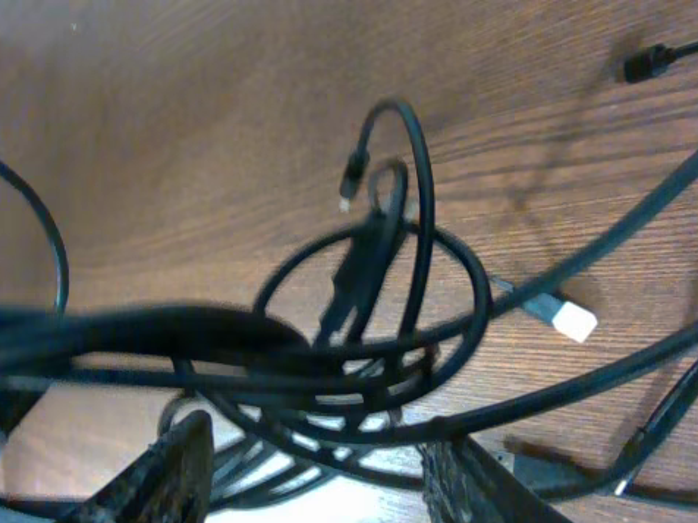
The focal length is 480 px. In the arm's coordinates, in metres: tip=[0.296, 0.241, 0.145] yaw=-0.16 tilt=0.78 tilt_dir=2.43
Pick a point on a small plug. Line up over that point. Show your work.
Small plug: pixel (647, 65)
Where the gripper would land: (547, 327)
Offset right in the picture ≈ 0.034 m
Offset up in the picture ≈ 0.108 m
Picture right, in the arm's axes = (cos(yaw), sin(yaw)) = (cos(-0.16), sin(-0.16)) = (0.987, -0.159)
Picture up, in the arm's axes = (-sin(yaw), cos(yaw)) = (0.159, 0.987)
Move = offset right * picture right + offset up * picture up = 0.034 * (0.987, -0.159) + 0.108 * (0.159, 0.987) = (0.051, 0.101) m
New position = tip + move = (0.296, 0.241) + (0.051, 0.101) = (0.347, 0.342) m
Length of the move = sqrt(0.051^2 + 0.101^2) = 0.113 m
Lined up already (within 0.02 m)? 0.113 >= 0.02, so no
